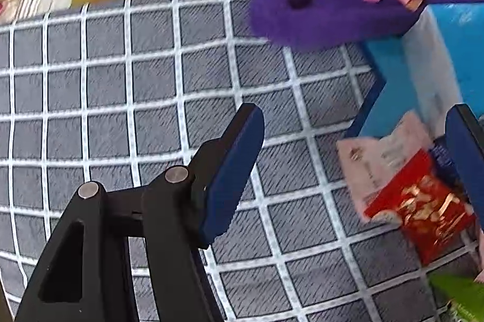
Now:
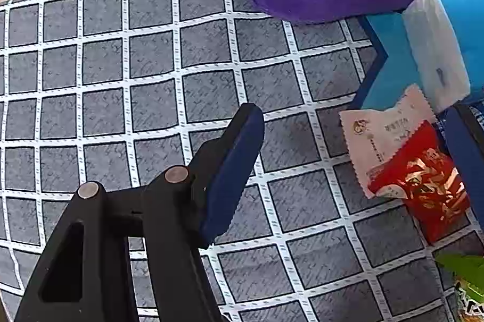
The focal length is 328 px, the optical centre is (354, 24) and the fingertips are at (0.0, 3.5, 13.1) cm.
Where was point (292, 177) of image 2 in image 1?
[291, 201]
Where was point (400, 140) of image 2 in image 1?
[396, 167]
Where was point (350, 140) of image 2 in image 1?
[347, 167]
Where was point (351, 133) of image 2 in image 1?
[348, 161]
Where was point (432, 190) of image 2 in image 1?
[426, 216]
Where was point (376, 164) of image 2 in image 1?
[372, 191]
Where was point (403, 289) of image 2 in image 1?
[397, 308]
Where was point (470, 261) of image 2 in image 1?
[463, 283]
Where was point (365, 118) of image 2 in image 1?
[361, 147]
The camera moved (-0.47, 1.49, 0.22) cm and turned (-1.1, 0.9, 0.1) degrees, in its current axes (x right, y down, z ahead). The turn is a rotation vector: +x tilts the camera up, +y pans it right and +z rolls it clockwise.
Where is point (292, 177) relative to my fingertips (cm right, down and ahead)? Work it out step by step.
Same point in image 1: (291, 201)
Lens distortion: too large to triangulate
Depth by eye: about 18.2 cm
Right of the camera: about -3.8 cm
Down from the camera: about 9.4 cm
Offset = (right, down, depth) - fingertips = (-3.8, 9.4, 18.2) - (0.0, 3.5, 13.1) = (-3.8, 5.9, 5.1) cm
Would closing now pinch that exact spot? no
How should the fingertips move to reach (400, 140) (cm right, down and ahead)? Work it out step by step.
Same point in image 1: (396, 167)
Lens distortion: too large to triangulate
Depth by eye: about 18.9 cm
Right of the camera: about 2.8 cm
Down from the camera: about 7.1 cm
Offset = (right, down, depth) - fingertips = (2.8, 7.1, 18.9) - (0.0, 3.5, 13.1) = (2.8, 3.6, 5.8) cm
Would closing now pinch that exact spot? no
